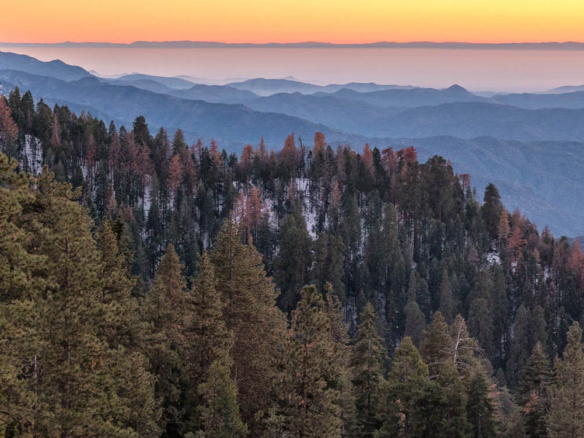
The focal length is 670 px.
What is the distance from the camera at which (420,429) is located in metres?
46.9

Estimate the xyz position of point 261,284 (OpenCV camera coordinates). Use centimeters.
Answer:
(-216, 459, 4723)

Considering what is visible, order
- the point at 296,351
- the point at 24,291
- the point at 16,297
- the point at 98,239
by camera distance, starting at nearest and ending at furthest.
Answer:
the point at 24,291 → the point at 16,297 → the point at 296,351 → the point at 98,239

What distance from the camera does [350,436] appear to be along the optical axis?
1860 inches

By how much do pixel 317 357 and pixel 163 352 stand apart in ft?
38.2

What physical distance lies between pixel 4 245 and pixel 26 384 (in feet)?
15.7

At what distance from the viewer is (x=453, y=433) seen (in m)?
47.8

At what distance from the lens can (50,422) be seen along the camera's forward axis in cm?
2163

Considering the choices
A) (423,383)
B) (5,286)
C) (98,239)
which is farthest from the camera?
(423,383)

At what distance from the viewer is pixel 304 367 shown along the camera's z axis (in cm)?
2982

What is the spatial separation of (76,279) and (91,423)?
491cm

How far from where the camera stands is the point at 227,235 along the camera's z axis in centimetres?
4550

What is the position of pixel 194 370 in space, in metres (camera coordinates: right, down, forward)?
(-5.78, 8.96, 39.72)

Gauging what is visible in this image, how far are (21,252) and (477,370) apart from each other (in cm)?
4568

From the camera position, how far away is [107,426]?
2305cm

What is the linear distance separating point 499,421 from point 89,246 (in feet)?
130

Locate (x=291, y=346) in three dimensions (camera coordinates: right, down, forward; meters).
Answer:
(-0.04, 5.68, 30.13)

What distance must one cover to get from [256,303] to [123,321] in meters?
13.0

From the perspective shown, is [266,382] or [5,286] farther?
[266,382]

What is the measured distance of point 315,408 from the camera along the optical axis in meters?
30.2

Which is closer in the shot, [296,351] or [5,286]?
[5,286]

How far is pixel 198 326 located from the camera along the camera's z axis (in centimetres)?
3870

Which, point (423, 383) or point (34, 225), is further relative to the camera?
point (423, 383)
